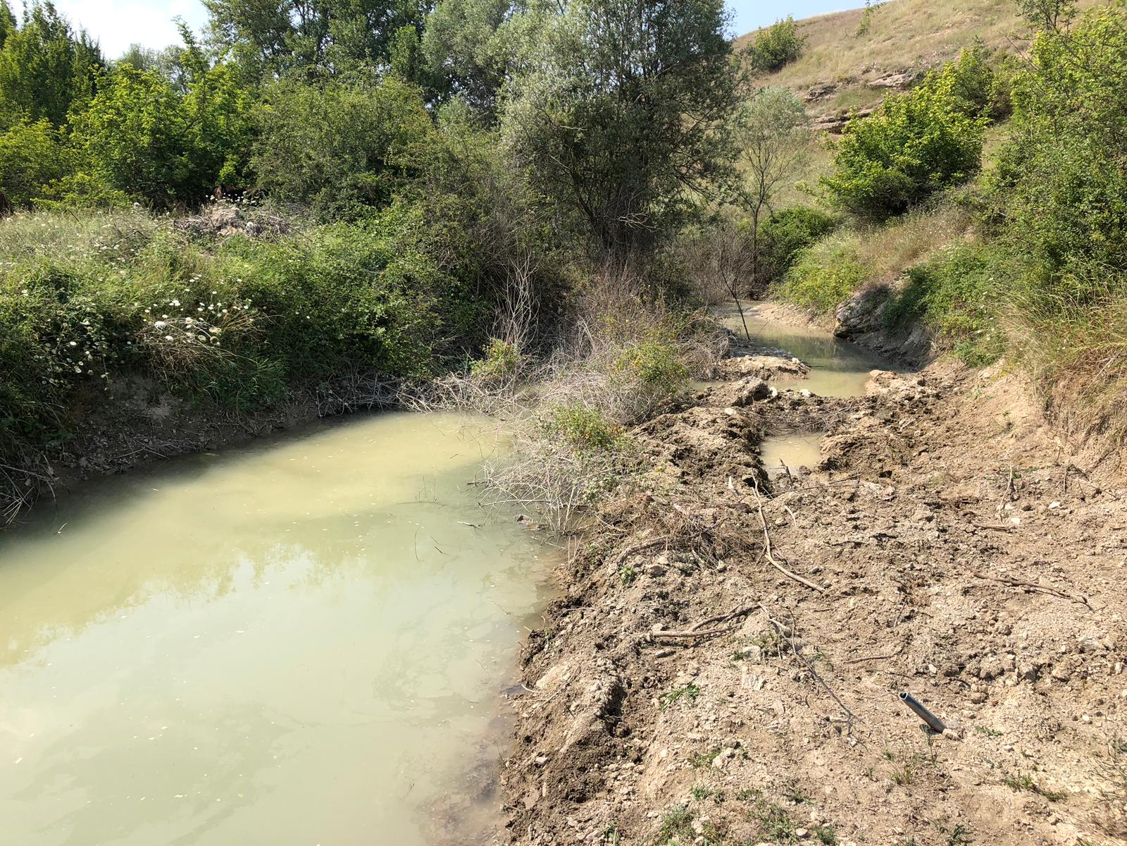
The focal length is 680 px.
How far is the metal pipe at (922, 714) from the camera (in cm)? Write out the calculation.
Edges: (900, 692), (943, 731)
Actual size ≈ 30.8 cm
Apparent size = sqrt((943 - 900)^2 + (731 - 692)^2) = 58 px
Depth = focal length * actual size / apparent size = 680 * 30.8 / 58 = 361.1 cm
